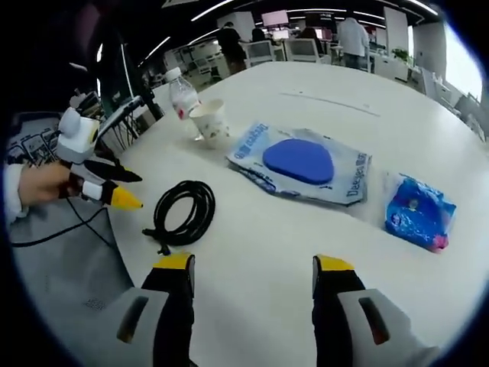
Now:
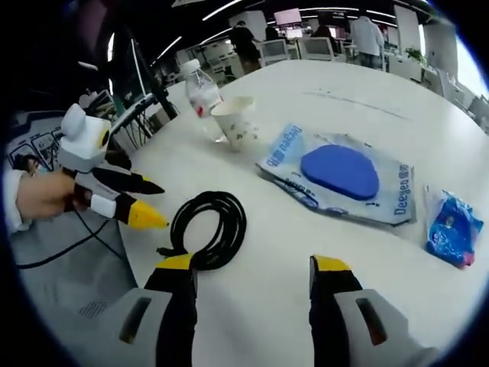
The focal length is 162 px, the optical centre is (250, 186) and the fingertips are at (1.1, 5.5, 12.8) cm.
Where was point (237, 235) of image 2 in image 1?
[207, 215]
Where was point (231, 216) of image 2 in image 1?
[203, 200]
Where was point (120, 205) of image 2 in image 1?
[105, 189]
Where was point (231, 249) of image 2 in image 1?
[201, 226]
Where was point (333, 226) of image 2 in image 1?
[289, 207]
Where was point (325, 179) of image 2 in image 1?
[283, 167]
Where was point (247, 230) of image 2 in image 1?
[215, 211]
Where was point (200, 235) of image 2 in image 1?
[178, 217]
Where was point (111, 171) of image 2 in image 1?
[99, 163]
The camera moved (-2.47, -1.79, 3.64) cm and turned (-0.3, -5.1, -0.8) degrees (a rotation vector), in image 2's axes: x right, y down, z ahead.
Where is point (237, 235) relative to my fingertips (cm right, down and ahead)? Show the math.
Same point in image 1: (207, 215)
Lens distortion: small
Corrected for the turn = (207, 215) rotated by (0.3, 5.1, 0.8) degrees = (222, 213)
Disparity in y = 213 - 235 = -22 px
Pixels from centre = 213 - 186 = 27 px
Depth = (focal length * move down - pixels from centre * move ahead) / disparity = (162 * (-1.79) - 27 * 3.64) / (-22) = (-289.98 - 98.28) / (-22) = -388.26 / (-22) = 17.6 cm
Right of the camera: about -1.5 cm
Down from the camera: about 5.5 cm
From the fingertips = (right, down, depth) - fingertips = (-1.5, 5.5, 17.6) - (1.1, 5.5, 12.8) = (-2.6, 0.0, 4.8) cm
Between the fingers? no
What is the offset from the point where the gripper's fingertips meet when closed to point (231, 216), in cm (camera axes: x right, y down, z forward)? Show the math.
Same point in image 1: (203, 200)
Lens distortion: small
Corrected for the turn = (203, 200) rotated by (0.3, 5.1, 0.8) degrees = (218, 198)
Disparity in y = 198 - 216 = -18 px
Pixels from centre = 198 - 186 = 12 px
Depth = (focal length * move down - pixels from centre * move ahead) / disparity = (162 * (-1.79) - 12 * 3.64) / (-18) = (-289.98 - 43.68) / (-18) = -333.66 / (-18) = 18.5 cm
Right of the camera = (x - centre x) * depth / focal length = (231 - 250) * 18.5 / 162 = -2.2 cm
Down from the camera = (y - centre y) * depth / focal length = (216 - 186) * 18.5 / 162 = 3.4 cm
From the fingertips = (right, down, depth) - fingertips = (-2.2, 3.4, 18.5) - (1.1, 5.5, 12.8) = (-3.3, -2.1, 5.7) cm
Between the fingers? no
